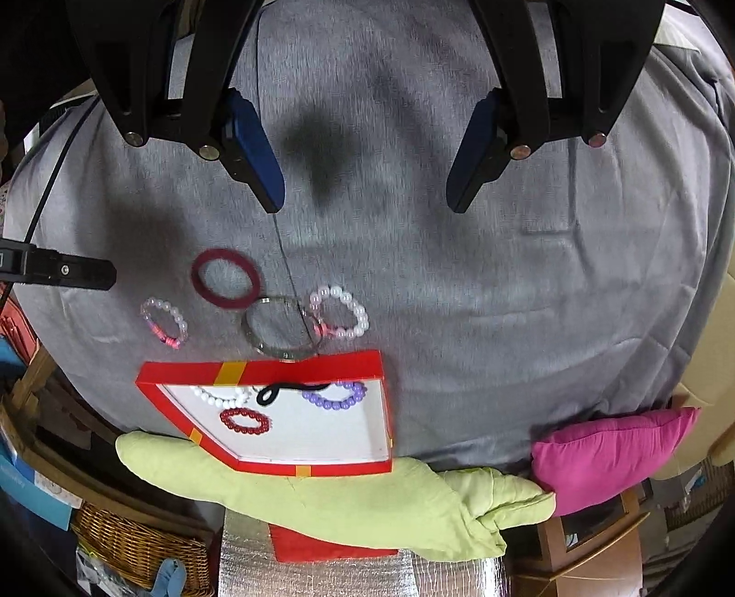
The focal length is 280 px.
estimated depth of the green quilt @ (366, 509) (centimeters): 33.0
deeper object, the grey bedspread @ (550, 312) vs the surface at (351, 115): grey bedspread @ (550, 312)
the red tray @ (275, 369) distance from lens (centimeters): 22.0
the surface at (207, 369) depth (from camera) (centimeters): 22.2
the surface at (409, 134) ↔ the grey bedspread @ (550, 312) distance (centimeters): 19.2
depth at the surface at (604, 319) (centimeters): 22.9
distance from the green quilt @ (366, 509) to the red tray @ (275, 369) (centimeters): 30.8
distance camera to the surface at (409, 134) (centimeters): 13.1
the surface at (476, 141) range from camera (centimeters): 7.7
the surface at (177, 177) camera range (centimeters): 13.4
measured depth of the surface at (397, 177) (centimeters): 14.4
